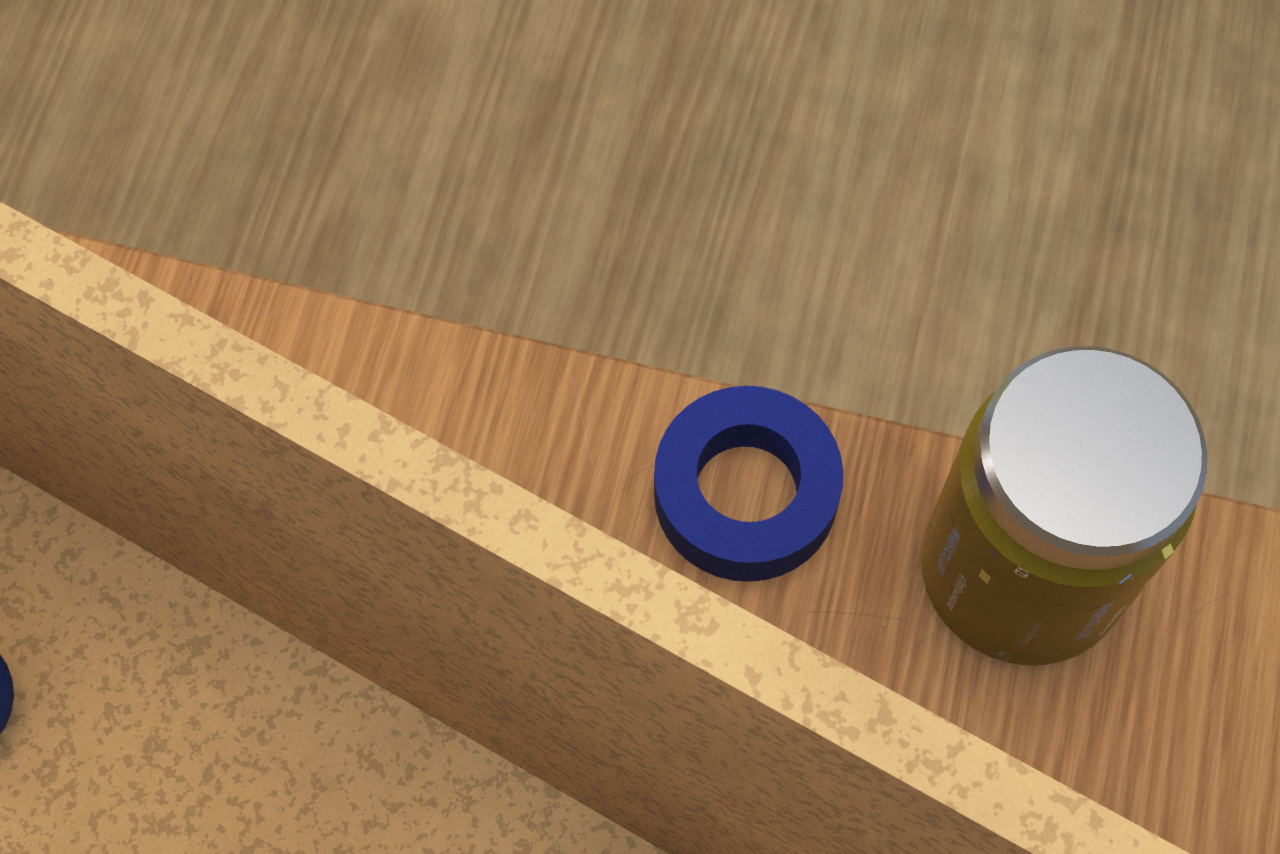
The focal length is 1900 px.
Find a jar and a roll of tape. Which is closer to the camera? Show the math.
Jar: at (1062, 504), depth ≈ 48.6 cm
Roll of tape: at (767, 432), depth ≈ 59.0 cm
Depths: 48.6 < 59.0
Closer: jar
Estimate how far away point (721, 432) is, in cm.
58.8
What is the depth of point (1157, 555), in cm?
50.0
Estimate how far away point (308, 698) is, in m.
0.572
